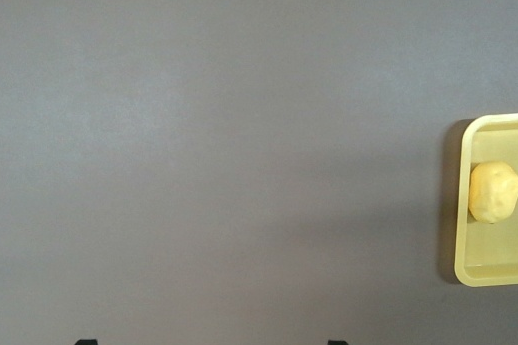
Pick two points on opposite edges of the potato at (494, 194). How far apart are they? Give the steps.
Physical size ≈ 9.0 cm
Opposite edges: (494, 161), (494, 222)
Size in pixels = 222 - 161 = 61 px
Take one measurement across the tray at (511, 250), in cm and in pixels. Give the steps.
Physical size ≈ 26.4 cm
Opposite edges: (505, 114), (505, 284)
Size in pixels = 284 - 114 = 170 px
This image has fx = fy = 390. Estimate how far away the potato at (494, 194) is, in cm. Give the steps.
Depth = focal length × physical size / size in pixels = 390 × 9.0 / 61 = 57.5 cm
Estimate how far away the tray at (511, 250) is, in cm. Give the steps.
Depth = focal length × physical size / size in pixels = 390 × 26.4 / 170 = 60.6 cm
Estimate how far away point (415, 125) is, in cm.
57.5
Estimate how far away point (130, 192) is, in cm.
59.7
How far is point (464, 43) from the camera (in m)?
0.551
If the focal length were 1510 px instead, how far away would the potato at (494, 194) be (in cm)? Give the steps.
Depth = focal length × physical size / size in pixels = 1510 × 9.0 / 61 = 222.8 cm
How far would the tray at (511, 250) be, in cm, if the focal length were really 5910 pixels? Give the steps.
Depth = focal length × physical size / size in pixels = 5910 × 26.4 / 170 = 917.8 cm
